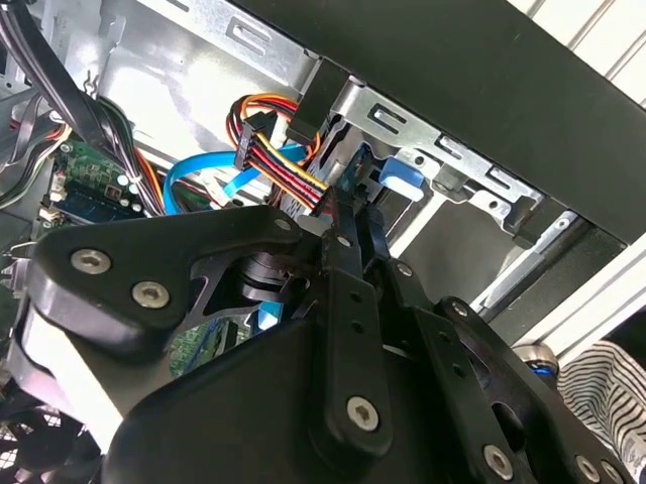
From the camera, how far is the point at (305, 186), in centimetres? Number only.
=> 15.3
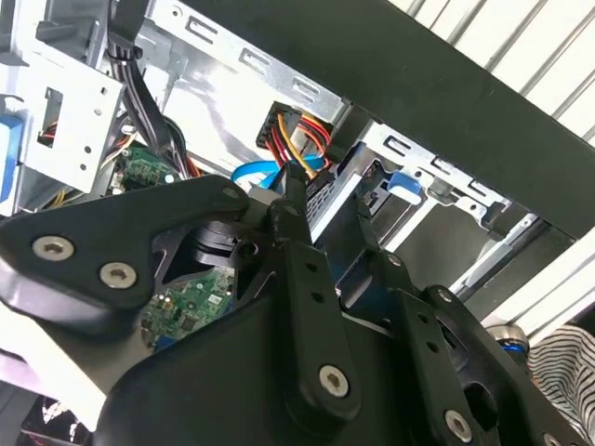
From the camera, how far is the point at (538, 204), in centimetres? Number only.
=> 16.8
